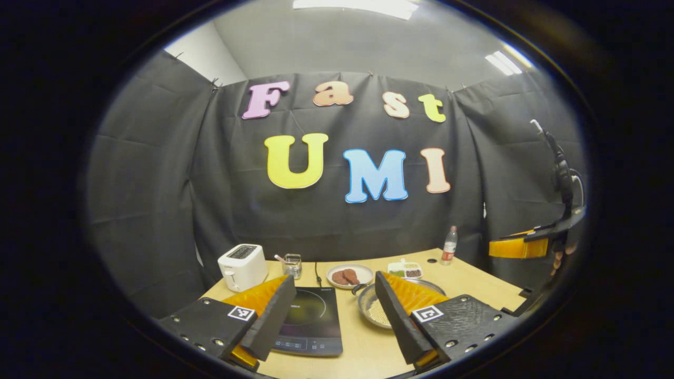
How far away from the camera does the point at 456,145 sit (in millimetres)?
883

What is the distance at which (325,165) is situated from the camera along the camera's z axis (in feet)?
2.859

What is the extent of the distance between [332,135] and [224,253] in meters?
1.022

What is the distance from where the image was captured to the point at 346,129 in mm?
867

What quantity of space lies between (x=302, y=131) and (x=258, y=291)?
90.6 cm

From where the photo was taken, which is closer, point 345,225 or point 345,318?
point 345,318

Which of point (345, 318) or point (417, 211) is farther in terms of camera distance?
point (417, 211)

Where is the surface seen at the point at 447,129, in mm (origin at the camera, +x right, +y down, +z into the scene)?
(750, -497, 880)

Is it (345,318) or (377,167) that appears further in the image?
(377,167)

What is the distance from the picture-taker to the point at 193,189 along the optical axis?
0.779 metres

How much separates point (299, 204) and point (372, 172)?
43.3 centimetres

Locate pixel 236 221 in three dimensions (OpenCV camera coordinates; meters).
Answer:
(-0.572, 0.178, 0.828)

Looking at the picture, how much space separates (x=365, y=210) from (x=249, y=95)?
1.139 m

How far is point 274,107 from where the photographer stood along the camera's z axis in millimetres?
851

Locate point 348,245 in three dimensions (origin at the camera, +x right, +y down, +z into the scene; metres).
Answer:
(0.065, 0.324, 0.889)

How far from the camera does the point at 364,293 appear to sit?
483mm

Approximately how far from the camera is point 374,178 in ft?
2.896

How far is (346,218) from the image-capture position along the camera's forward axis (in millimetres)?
886

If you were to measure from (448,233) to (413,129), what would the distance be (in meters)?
0.709

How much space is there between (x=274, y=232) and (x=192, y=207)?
1.941 ft

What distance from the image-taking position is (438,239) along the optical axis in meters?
0.906
